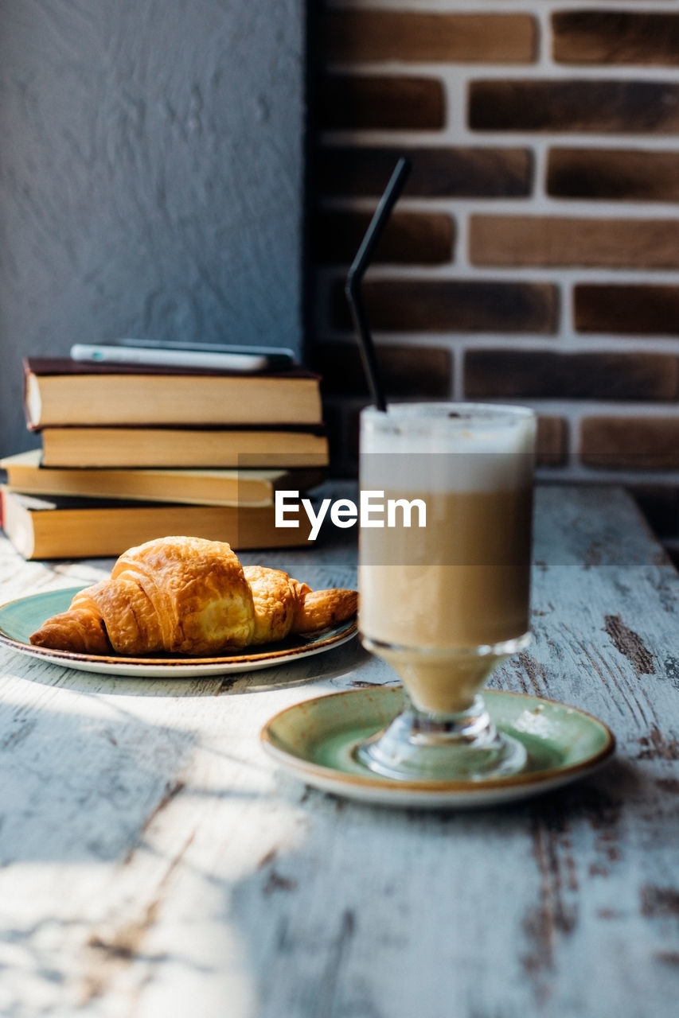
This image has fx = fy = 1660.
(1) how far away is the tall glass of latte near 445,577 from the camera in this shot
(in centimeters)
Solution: Looks like 66.0 cm.
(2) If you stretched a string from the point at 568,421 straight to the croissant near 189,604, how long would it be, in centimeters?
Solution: Looks like 78.2 cm.
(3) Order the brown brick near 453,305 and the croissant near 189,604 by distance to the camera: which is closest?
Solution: Pretty sure it's the croissant.
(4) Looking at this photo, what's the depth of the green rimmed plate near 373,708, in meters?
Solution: Roughly 0.711 m.
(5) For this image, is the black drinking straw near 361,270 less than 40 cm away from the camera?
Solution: No
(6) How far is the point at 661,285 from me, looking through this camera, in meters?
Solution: Roughly 1.461 m.
